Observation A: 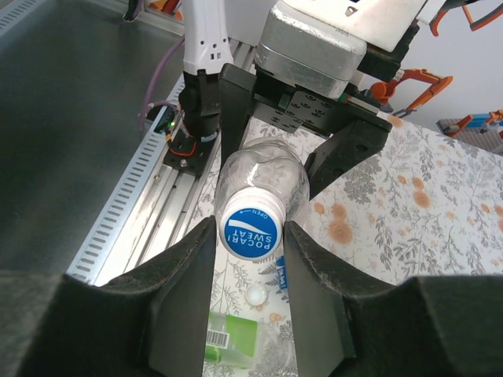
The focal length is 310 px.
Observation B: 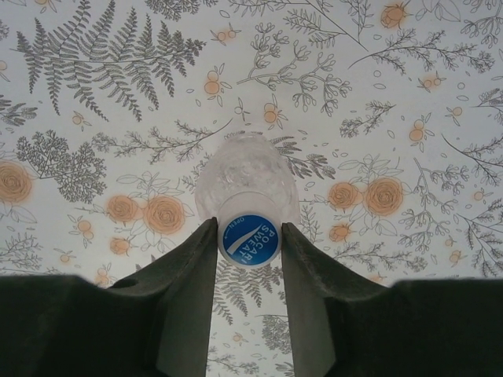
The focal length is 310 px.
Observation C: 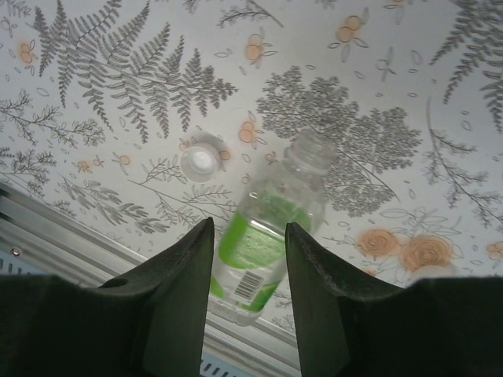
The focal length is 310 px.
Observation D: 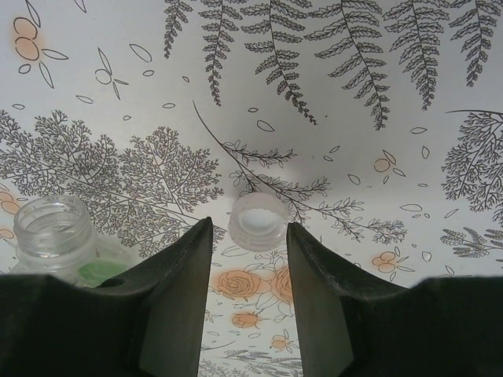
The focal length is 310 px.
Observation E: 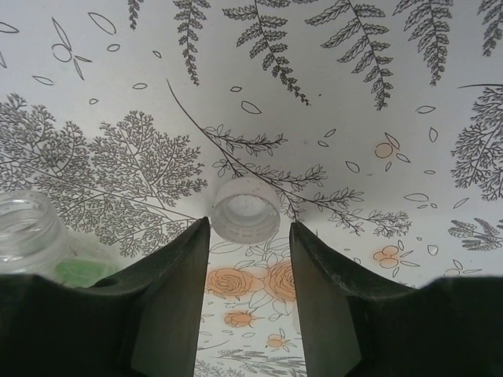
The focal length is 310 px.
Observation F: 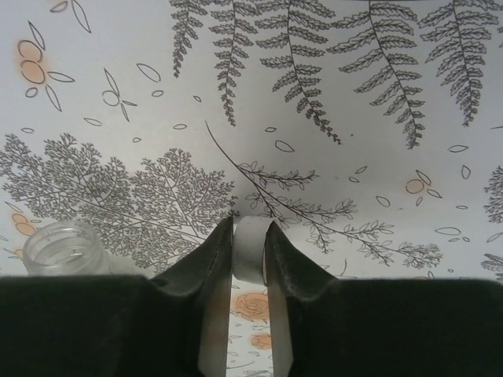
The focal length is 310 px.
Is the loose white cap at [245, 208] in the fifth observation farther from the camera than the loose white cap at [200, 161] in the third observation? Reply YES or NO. NO.
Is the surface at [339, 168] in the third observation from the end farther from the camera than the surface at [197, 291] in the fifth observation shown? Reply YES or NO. YES.
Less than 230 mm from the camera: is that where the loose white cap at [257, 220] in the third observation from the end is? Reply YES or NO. YES.
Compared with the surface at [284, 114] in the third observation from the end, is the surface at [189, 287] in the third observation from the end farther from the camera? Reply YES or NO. NO.
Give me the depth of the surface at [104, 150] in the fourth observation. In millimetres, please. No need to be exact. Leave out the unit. 152
